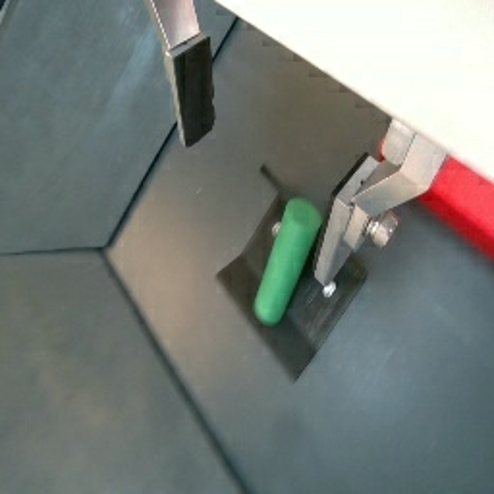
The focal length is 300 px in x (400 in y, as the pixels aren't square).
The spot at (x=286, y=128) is 0.0 centimetres above the work surface.
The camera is 33.9 centimetres above the work surface.
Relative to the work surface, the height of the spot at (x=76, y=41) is 10.0 centimetres.
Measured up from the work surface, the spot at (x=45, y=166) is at 8.0 centimetres.
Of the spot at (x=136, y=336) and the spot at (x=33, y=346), the spot at (x=136, y=336) is lower.
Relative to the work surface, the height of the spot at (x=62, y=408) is 8.6 centimetres.
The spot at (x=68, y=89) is 9.0 centimetres above the work surface.
